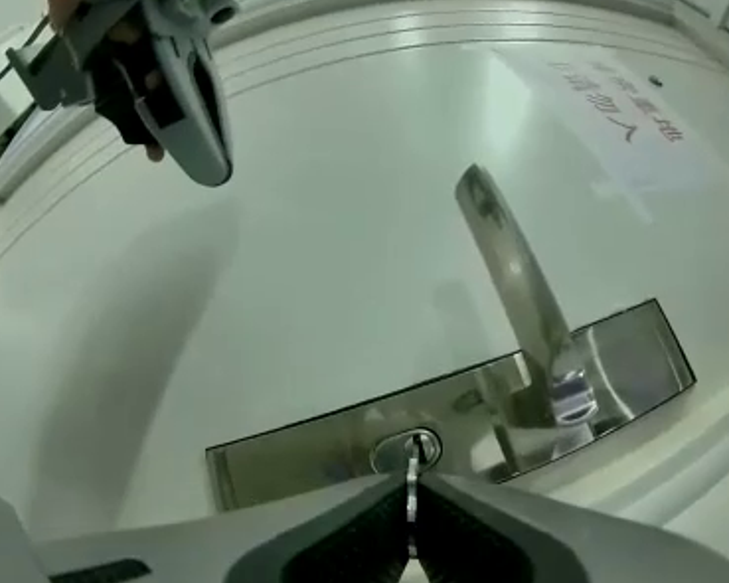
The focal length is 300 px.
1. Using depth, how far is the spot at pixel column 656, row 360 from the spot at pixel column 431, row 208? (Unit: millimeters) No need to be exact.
208 mm
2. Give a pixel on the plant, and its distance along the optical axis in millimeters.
I don't see a plant.
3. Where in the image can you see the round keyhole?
column 407, row 449
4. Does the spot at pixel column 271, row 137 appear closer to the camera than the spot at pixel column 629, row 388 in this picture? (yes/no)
no
